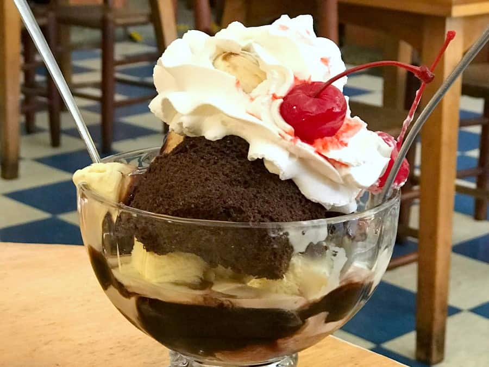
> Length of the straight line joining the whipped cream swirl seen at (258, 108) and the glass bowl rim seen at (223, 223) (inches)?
around 2.7 inches
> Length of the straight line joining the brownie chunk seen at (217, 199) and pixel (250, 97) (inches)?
around 2.2 inches
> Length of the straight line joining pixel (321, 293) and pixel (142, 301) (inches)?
around 2.8 inches
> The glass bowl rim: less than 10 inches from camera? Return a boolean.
false
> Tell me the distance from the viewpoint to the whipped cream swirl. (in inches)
around 19.1 inches
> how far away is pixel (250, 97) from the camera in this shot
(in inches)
around 19.5 inches
